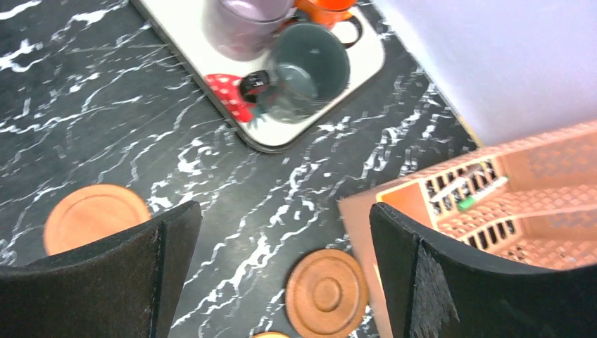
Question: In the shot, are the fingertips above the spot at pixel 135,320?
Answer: Yes.

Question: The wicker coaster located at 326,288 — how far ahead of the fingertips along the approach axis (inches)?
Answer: Something like 1.9 inches.

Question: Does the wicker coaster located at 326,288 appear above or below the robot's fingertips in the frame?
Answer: The wicker coaster located at 326,288 appears below the robot's fingertips in the frame.

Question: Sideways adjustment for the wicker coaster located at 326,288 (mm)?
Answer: Just about 42 millimetres right.

